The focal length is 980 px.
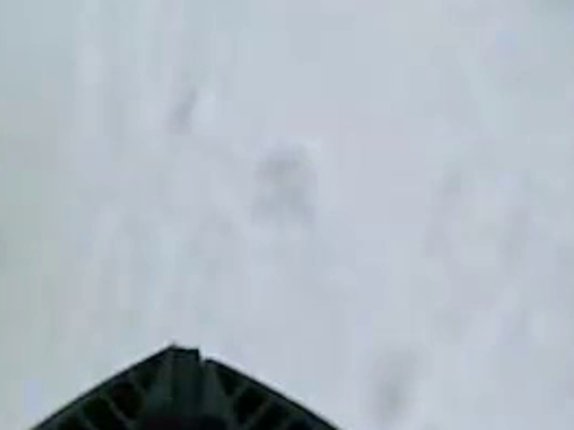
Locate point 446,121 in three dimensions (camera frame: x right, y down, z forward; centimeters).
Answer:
(4.2, -2.5, 26.1)

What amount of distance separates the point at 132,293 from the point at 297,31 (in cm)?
8.4

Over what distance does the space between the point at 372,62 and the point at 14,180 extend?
0.333ft

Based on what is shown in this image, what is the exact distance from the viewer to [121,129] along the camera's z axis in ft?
0.870

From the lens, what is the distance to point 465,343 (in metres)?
0.247

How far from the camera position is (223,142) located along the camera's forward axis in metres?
0.263

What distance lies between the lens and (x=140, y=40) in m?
0.271

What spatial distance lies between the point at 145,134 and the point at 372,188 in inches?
2.47

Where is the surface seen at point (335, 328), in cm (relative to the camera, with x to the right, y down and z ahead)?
(1.2, 2.9, 24.9)

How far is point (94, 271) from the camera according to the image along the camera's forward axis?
25.6 centimetres

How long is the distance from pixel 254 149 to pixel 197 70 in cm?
2.8

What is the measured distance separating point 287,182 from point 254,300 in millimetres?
32

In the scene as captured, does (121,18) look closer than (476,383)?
No

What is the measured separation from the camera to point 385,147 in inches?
10.23

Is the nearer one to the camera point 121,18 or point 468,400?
point 468,400

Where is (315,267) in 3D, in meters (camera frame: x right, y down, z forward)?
(0.007, 0.013, 0.253)

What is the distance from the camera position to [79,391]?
0.249 metres

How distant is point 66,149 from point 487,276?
11.6cm

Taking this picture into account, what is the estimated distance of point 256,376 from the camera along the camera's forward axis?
24.8 centimetres

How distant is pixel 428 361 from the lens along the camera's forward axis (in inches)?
9.68
